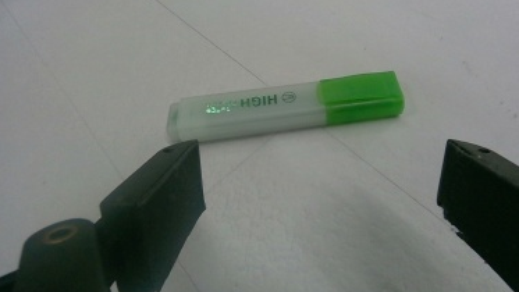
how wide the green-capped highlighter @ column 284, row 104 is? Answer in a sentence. The real-world width of the green-capped highlighter @ column 284, row 104 is close to 0.9 in.
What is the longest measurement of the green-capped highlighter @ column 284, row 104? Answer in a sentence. The actual length of the green-capped highlighter @ column 284, row 104 is close to 4.7 in.
